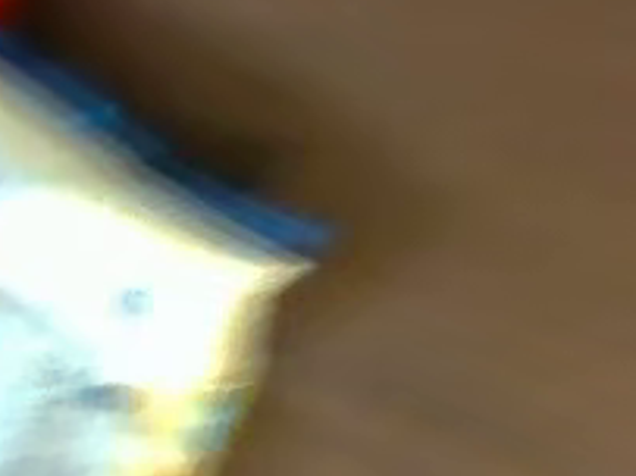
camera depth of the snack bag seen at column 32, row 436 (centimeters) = 30.5
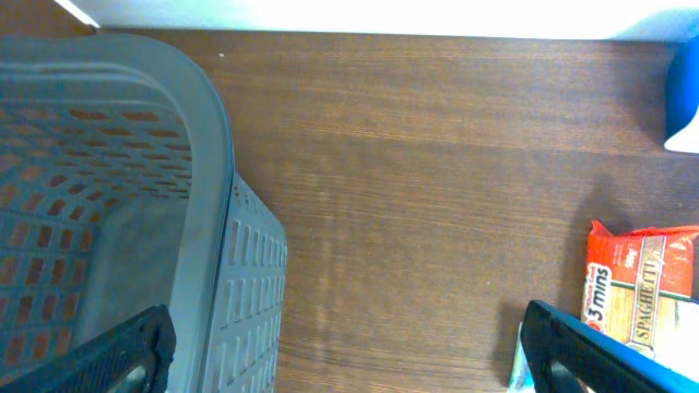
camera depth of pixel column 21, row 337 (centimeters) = 34.0
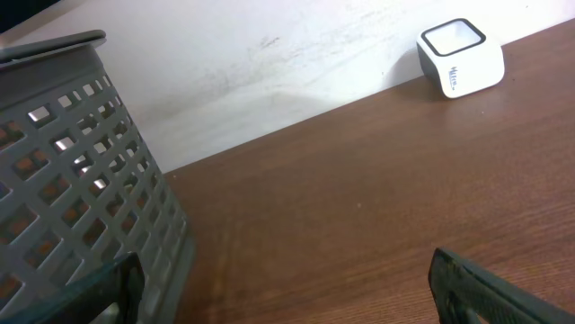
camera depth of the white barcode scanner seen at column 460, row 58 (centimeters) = 43.1
